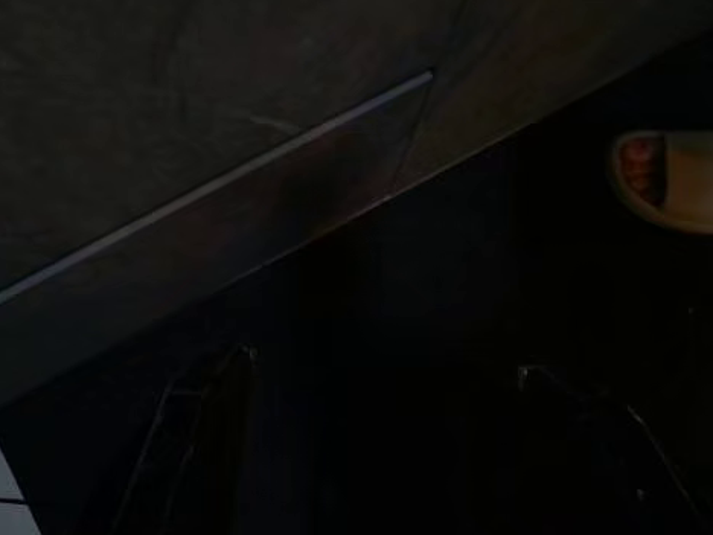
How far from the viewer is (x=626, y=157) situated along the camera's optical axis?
0.687 m

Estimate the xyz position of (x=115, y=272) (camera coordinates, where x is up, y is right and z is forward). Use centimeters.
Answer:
(-0.3, -15.2, 38.6)

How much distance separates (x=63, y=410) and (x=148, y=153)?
1.463 feet

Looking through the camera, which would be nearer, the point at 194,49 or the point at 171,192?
the point at 194,49

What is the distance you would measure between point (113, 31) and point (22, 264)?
0.159 metres

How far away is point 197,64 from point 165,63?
1.4cm

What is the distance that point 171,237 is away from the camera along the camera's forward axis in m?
0.385

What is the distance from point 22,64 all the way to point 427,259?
19.97 inches

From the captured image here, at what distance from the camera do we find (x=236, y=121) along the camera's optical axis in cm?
28.7

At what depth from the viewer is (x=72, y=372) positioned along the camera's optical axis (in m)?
0.611

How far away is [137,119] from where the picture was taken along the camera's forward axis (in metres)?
0.242

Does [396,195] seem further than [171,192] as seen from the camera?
Yes

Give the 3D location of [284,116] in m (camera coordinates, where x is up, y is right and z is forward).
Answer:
(0.075, -0.036, 0.309)

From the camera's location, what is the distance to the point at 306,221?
0.556 meters

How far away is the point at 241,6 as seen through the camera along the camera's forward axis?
214 mm

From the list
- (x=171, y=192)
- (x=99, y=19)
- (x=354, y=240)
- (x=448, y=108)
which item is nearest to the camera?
(x=99, y=19)

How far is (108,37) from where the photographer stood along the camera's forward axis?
0.193 m

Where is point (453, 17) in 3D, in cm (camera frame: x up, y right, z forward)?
(12.5, 4.8, 31.1)

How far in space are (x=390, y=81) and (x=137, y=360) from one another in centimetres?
41.7

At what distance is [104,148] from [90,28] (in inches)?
2.73

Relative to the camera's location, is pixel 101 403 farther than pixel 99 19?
Yes

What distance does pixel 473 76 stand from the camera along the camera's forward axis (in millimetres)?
420

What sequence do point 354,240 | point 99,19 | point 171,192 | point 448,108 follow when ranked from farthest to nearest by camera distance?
point 354,240 > point 448,108 > point 171,192 > point 99,19
